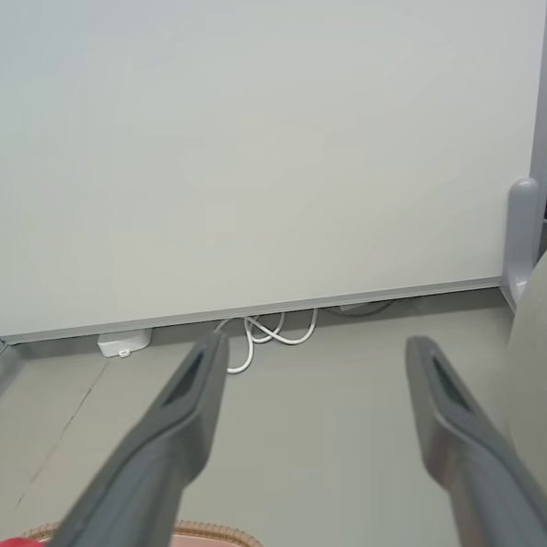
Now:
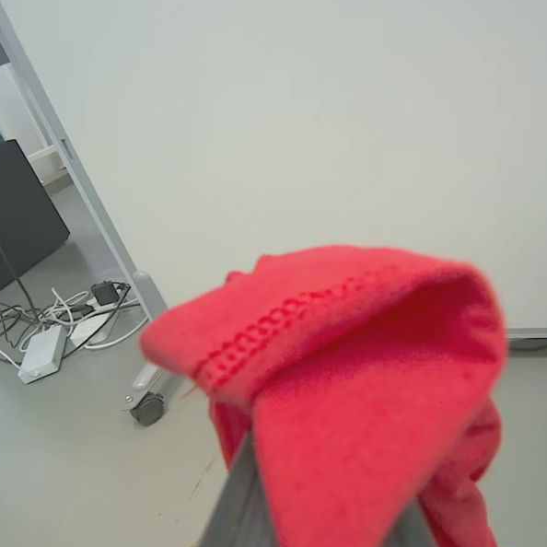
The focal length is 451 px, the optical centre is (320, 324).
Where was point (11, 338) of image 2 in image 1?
out of view
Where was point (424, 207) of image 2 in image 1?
[239, 175]
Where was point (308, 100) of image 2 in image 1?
[98, 59]
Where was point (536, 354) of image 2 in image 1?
[373, 317]
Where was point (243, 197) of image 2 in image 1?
[42, 171]
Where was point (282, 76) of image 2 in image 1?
[63, 32]
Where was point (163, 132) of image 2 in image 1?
out of view
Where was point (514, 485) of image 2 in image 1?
[350, 443]
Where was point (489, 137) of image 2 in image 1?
[291, 100]
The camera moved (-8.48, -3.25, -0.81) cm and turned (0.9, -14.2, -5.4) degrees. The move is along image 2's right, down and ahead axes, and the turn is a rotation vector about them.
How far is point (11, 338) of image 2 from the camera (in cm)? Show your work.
Same point in image 1: out of view, so can't triangulate
Depth by eye ≈ 138.0 cm
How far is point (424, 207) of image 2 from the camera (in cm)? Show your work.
Same point in image 1: (239, 175)
Lens distortion: small
Without the rotation = (239, 175) rotated by (-0.9, 14.2, 5.4) degrees = (365, 183)
Shift in x = 365 - 424 = -59 px
Pixels from centre = 365 - 320 = 45 px
Depth = (focal length · move right - pixels from centre · move ahead) / shift = (451 · (-8.48) - 45 · (-0.81)) / (-59) = (-3824.48 - (-36.45)) / (-59) = -3788.03 / (-59) = 64.2 cm
